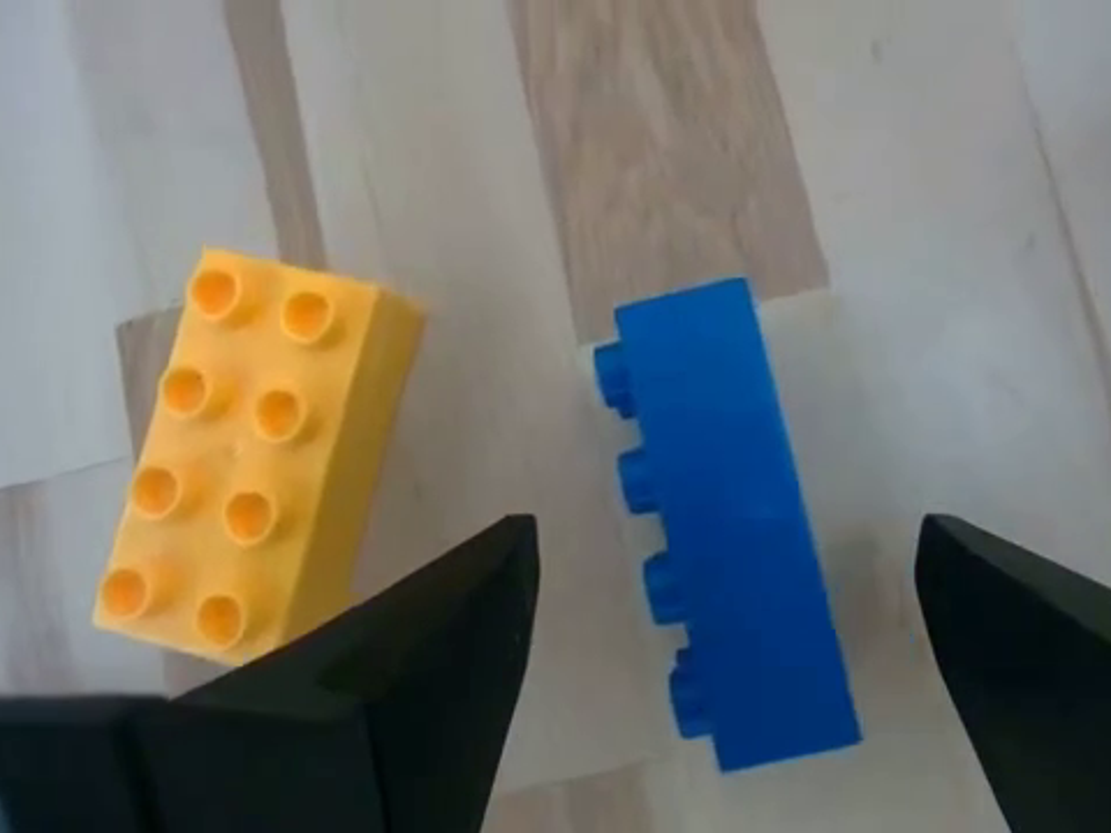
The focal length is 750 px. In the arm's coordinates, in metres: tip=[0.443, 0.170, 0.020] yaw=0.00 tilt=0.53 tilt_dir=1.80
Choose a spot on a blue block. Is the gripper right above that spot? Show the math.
Blue block: at (730, 556)
Where the gripper would land: (734, 548)
Gap right in the picture ≈ -0.001 m
Gap up in the picture ≈ -0.001 m
Picture right, in the arm's axes = (cos(yaw), sin(yaw)) = (cos(0.00), sin(0.00)) = (1.000, 0.000)
Picture up, in the arm's axes = (-sin(yaw), cos(yaw)) = (0.000, 1.000)
Move = gap right × picture right + gap up × picture up = -0.001 × (1.000, 0.000) + (-0.001) × (0.000, 1.000) = (-0.001, -0.001) m
New position = tip + move = (0.443, 0.170) + (-0.001, -0.001) = (0.442, 0.169) m
Length of the move = √((-0.001)² + (-0.001)²) = 0.001 m
Lined up (within 0.02 m)? 0.001 < 0.02, so yes
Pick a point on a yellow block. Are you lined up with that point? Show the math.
Yellow block: at (253, 452)
Where the gripper would land: (734, 548)
Gap right in the picture ≈ -0.075 m
Gap up in the picture ≈ 0.014 m
Picture right, in the arm's axes = (cos(yaw), sin(yaw)) = (cos(0.00), sin(0.00)) = (1.000, 0.000)
Picture up, in the arm's axes = (-sin(yaw), cos(yaw)) = (0.000, 1.000)
Move = gap right × picture right + gap up × picture up = -0.075 × (1.000, 0.000) + 0.014 × (0.000, 1.000) = (-0.075, 0.014) m
New position = tip + move = (0.443, 0.170) + (-0.075, 0.014) = (0.368, 0.184) m
Length of the move = √((-0.075)² + 0.014²) = 0.076 m
Lined up (within 0.02 m)? 0.076 ≥ 0.02, so no
